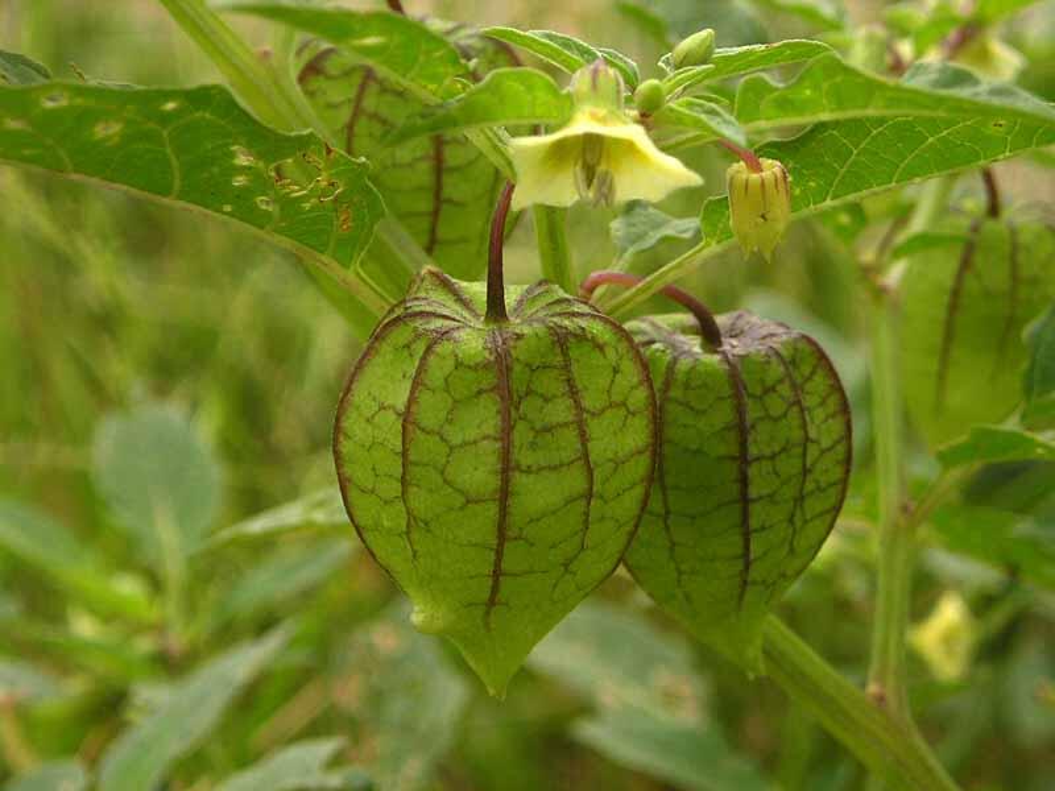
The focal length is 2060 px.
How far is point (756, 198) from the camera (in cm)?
15.9
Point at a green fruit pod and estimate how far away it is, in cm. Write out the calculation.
Pixel: (496, 459)
Endpoints: (492, 692), (508, 289)
Size in the image = sqrt((508 - 492)^2 + (692 - 289)^2) = 403 px
Physical size ≈ 3.1 cm
Depth = focal length * physical size / size in the image = 2060 * 3.1 / 403 = 15.8 cm
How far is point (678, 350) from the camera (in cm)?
17.4
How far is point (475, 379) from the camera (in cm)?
15.7
